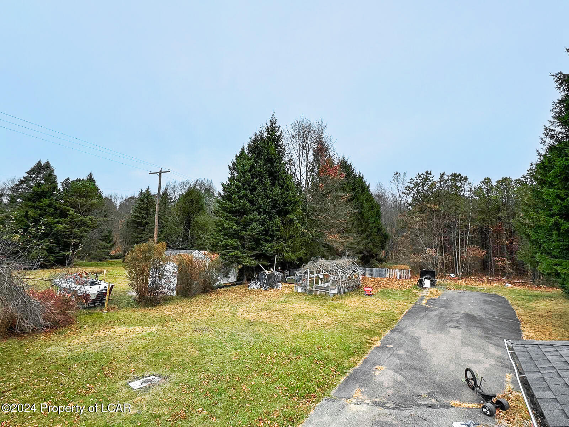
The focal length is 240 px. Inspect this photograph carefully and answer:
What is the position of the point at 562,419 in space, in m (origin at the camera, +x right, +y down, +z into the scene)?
(3.18, 2.35, 2.75)

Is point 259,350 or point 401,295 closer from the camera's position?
point 259,350

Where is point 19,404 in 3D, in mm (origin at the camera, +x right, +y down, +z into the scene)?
(-5207, 3740, 4727)

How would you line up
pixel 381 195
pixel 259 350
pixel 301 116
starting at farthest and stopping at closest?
pixel 381 195 → pixel 301 116 → pixel 259 350

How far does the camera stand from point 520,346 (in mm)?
4672

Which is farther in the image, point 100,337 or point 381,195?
point 381,195

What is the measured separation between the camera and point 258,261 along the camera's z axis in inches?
729

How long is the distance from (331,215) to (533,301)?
44.3ft

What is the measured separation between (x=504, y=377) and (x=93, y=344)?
11.6 meters

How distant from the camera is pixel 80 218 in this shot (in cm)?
2658

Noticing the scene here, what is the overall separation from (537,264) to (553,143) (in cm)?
947

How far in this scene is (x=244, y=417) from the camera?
4.50 m

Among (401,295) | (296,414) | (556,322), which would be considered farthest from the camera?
(401,295)

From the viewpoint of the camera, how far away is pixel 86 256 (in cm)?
2992

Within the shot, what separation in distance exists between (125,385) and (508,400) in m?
8.37

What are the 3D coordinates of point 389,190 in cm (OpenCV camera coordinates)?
(1928, -422, 4431)

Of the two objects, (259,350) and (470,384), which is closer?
(470,384)

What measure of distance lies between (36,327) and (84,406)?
5.71 metres

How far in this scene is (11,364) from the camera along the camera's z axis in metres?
6.24

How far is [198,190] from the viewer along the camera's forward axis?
31.0m

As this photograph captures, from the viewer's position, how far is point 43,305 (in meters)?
7.93

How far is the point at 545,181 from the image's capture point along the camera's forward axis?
992 cm

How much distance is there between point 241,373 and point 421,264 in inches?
904
